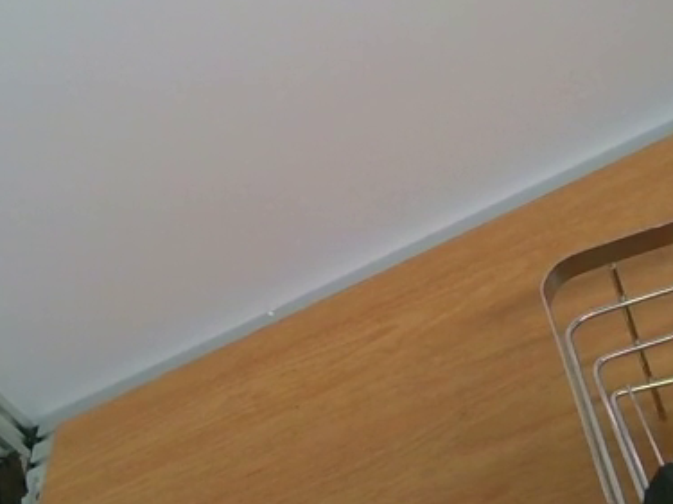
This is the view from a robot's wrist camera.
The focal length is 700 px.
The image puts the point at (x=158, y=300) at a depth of 597 mm.
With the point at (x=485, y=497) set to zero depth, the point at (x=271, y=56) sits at 106 mm.
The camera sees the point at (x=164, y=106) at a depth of 502 mm.
